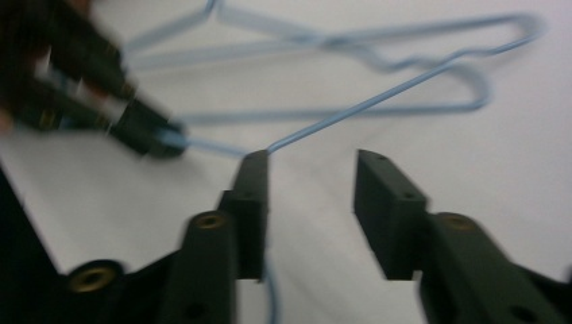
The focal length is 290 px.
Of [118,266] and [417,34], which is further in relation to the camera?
[417,34]

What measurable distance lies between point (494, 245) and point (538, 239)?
15.5 cm

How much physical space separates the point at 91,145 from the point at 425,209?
0.792 feet

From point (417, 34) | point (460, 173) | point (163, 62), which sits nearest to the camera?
point (460, 173)

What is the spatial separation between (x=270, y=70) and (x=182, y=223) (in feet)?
0.423

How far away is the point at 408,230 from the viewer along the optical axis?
0.242 feet

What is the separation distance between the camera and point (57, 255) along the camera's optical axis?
0.667 feet

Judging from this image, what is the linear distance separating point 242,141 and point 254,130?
1.2 cm

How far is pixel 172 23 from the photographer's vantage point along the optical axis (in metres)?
0.250

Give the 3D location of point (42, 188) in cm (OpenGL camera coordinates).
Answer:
(-18.4, -2.0, -22.0)

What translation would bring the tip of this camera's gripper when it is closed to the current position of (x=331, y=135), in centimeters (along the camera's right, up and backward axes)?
(2.3, 2.5, -9.2)

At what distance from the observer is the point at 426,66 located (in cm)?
21.1

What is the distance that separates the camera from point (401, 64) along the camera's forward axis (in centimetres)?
21.4

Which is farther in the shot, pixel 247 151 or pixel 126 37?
pixel 126 37

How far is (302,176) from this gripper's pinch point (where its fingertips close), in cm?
8.7

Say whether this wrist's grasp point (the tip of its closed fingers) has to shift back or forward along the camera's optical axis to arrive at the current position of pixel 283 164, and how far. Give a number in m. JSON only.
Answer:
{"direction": "forward", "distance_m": 0.091}

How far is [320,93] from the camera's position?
215 millimetres

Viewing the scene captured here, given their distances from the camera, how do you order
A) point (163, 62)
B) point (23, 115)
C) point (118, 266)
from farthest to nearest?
point (163, 62) → point (23, 115) → point (118, 266)

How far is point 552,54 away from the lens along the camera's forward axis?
7.97 inches

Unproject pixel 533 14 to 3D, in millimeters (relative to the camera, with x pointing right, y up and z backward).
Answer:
(181, 108, -213)

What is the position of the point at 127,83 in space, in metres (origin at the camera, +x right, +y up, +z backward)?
(-0.091, 0.045, -0.169)

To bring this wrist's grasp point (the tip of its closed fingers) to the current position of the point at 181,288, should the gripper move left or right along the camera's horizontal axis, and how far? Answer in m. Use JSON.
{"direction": "left", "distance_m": 0.027}

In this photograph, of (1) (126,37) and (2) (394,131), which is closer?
(2) (394,131)

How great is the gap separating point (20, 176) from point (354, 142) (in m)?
0.253

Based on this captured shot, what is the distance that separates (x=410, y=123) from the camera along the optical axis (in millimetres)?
200

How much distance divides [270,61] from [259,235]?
180 millimetres

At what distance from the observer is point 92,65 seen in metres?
0.158
